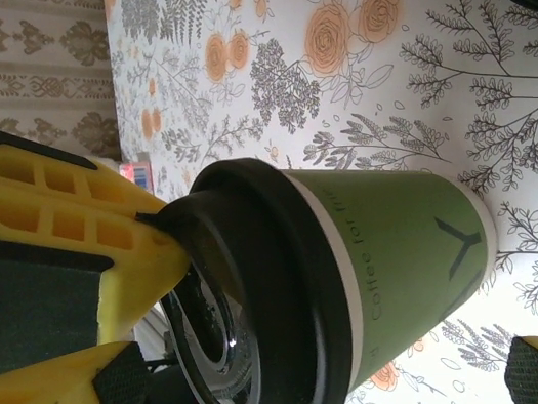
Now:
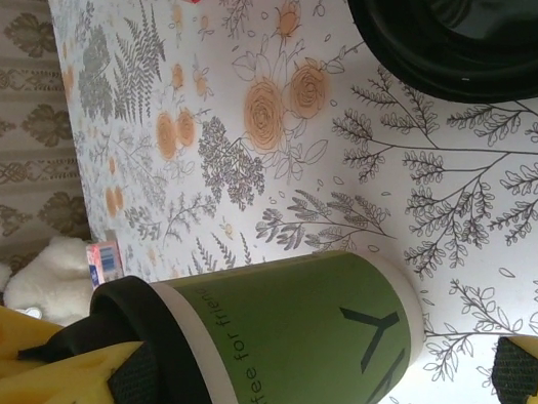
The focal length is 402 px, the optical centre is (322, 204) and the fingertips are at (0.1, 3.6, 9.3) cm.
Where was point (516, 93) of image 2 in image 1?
out of view
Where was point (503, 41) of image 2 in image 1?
out of view
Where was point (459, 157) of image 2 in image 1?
[530, 84]
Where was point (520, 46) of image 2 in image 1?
out of view
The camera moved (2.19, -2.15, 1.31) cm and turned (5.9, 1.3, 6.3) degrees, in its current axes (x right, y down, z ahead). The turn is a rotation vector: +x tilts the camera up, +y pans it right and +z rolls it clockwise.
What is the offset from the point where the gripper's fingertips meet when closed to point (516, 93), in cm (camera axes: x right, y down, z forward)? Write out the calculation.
In image 1: out of view, so can't triangulate
Depth ≈ 9.8 cm
Right of the camera = (x − centre x) × depth / focal length = (516 − 322) × 9.8 / 402 = 4.7 cm
Down from the camera = (y − centre y) × depth / focal length = (93 − 204) × 9.8 / 402 = -2.7 cm
Offset = (right, down, depth) − fingertips = (4.7, -2.7, 9.8) − (0.1, 3.6, 9.3) = (4.6, -6.3, 0.5) cm
If I closed now, would that point be between the fingertips? no
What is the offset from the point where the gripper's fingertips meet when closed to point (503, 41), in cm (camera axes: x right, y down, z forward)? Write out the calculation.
In image 1: out of view, so can't triangulate
Depth ≈ 11.0 cm
Right of the camera = (x − centre x) × depth / focal length = (503 − 322) × 11.0 / 402 = 5.0 cm
Down from the camera = (y − centre y) × depth / focal length = (41 − 204) × 11.0 / 402 = -4.5 cm
Offset = (right, down, depth) − fingertips = (5.0, -4.5, 11.0) − (0.1, 3.6, 9.3) = (4.9, -8.1, 1.7) cm
If I closed now, would that point be between the fingertips? no
